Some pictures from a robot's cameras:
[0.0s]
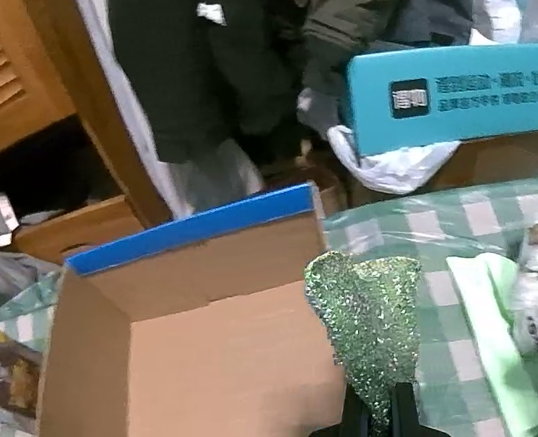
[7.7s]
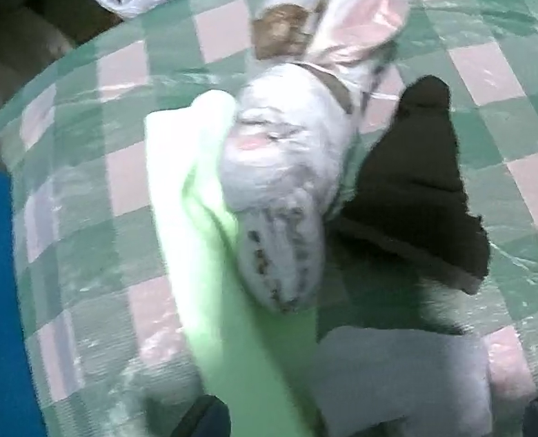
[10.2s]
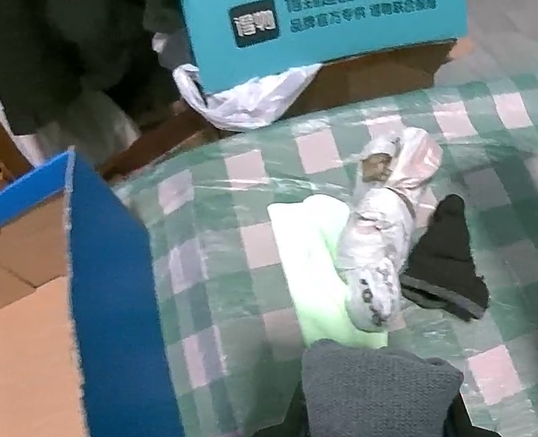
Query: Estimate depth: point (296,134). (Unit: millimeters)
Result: 343 millimeters
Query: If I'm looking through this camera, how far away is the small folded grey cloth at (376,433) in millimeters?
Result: 80 millimeters
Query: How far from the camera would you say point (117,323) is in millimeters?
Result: 220 millimeters
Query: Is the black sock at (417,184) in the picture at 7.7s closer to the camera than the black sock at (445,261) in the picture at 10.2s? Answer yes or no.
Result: yes
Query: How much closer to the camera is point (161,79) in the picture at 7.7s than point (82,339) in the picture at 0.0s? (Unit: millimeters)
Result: 115 millimeters
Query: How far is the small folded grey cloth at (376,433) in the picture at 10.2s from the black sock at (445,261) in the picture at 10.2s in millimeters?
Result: 182 millimeters
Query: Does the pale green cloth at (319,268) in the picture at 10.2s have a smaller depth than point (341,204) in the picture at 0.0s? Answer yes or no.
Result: yes
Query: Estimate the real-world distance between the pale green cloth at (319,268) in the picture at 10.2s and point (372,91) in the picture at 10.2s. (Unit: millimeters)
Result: 368 millimeters
